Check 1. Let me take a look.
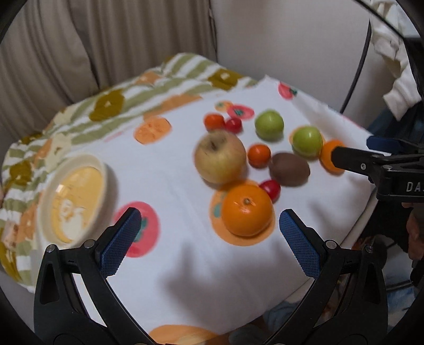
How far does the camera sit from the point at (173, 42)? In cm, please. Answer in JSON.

{"answer_cm": 105.5}

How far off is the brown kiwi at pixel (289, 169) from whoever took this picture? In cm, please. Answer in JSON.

{"answer_cm": 20.5}

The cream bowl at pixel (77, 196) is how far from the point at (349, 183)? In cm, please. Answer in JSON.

{"answer_cm": 50.0}

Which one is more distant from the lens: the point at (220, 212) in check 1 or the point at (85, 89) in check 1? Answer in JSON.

{"answer": "point at (85, 89) in check 1"}

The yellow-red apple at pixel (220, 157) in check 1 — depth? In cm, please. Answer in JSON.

{"answer_cm": 19.4}

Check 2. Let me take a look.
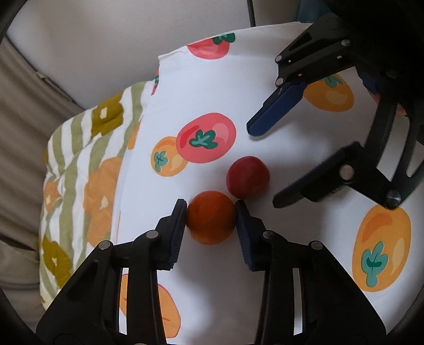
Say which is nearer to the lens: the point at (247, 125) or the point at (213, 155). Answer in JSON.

{"answer": "point at (247, 125)"}

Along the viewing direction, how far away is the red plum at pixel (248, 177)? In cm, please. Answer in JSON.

{"answer_cm": 11.1}

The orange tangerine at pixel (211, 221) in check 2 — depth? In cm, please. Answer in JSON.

{"answer_cm": 10.0}

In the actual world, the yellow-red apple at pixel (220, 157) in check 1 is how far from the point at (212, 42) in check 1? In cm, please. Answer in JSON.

{"answer_cm": 140.2}

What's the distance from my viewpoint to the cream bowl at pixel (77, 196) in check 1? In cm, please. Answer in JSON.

{"answer_cm": 22.6}

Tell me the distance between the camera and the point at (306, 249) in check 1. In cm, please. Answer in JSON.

{"answer_cm": 6.9}

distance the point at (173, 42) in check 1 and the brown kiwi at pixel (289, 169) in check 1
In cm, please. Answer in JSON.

{"answer_cm": 137.3}

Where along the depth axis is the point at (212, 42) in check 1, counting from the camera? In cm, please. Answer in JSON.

{"answer_cm": 114.5}

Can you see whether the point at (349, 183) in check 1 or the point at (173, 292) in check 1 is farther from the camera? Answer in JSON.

{"answer": "point at (349, 183) in check 1"}

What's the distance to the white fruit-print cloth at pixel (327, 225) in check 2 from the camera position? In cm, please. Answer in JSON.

{"answer_cm": 9.9}

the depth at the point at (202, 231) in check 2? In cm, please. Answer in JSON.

{"answer_cm": 10.0}

